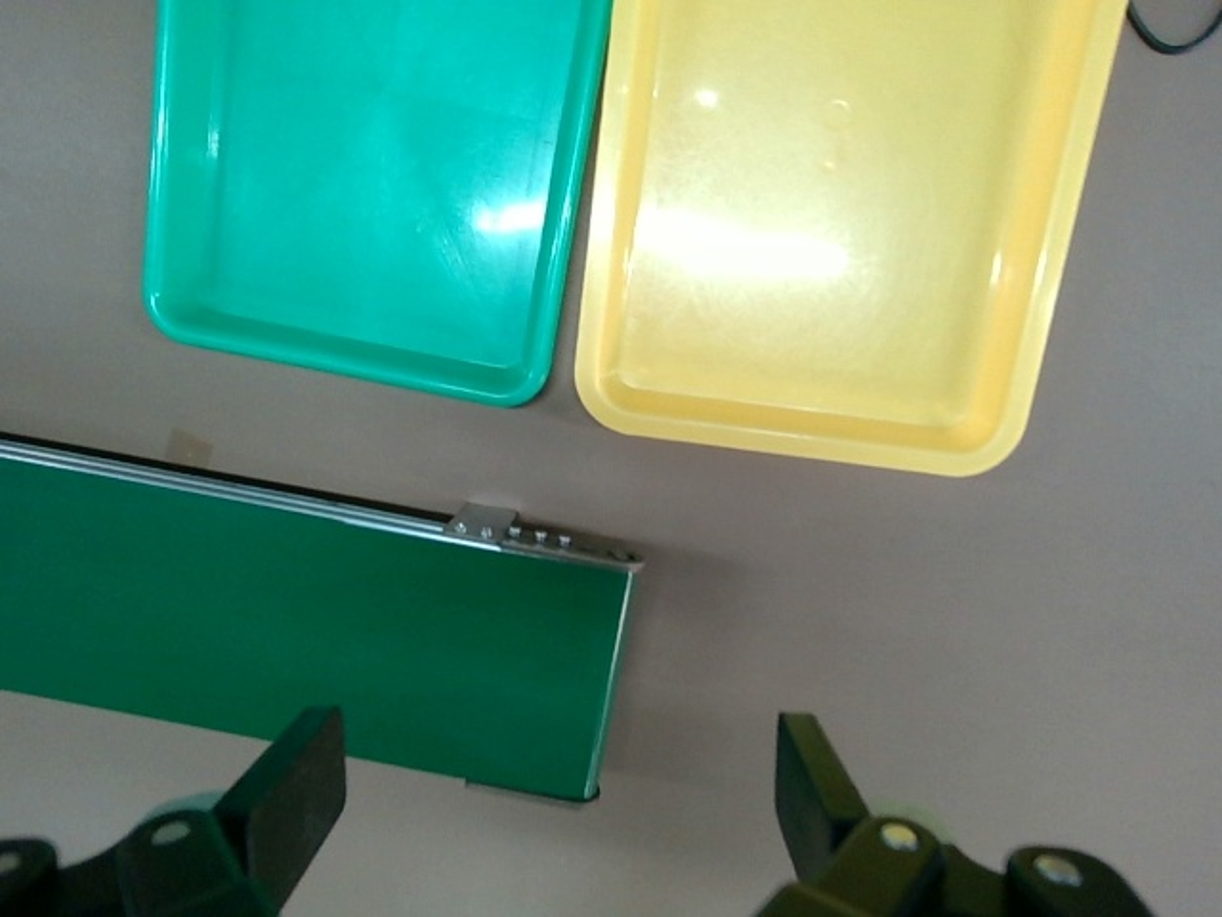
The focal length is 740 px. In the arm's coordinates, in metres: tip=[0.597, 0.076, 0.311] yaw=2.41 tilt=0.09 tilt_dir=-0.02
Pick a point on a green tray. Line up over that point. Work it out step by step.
Green tray: at (371, 161)
Spot straight below the gripper: (626, 470)
Gap right in the picture ≈ -0.153 m
Gap up in the picture ≈ 0.191 m
Picture right, in the arm's axes = (cos(yaw), sin(yaw)) = (cos(2.41), sin(2.41)) = (-0.744, 0.668)
Picture up, in the arm's axes = (-sin(yaw), cos(yaw)) = (-0.668, -0.744)
Move = gap right × picture right + gap up × picture up = -0.153 × (-0.744, 0.668) + 0.191 × (-0.668, -0.744) = (-0.014, -0.244) m
Goal = tip + move = (0.597, 0.076) + (-0.014, -0.244) = (0.583, -0.168) m
Distance to move = √((-0.014)² + (-0.244)²) = 0.244 m
Already lined up (within 0.02 m)? 0.244 ≥ 0.02, so no
